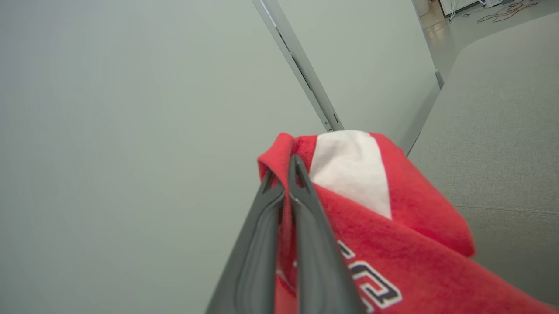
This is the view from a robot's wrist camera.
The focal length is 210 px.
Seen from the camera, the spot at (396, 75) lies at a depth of 101.3 centimetres.
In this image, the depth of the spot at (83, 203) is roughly 36.6 centimetres.
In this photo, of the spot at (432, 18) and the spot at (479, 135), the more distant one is the spot at (432, 18).
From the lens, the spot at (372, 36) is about 90.9 centimetres away.
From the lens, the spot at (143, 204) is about 42.5 centimetres away.
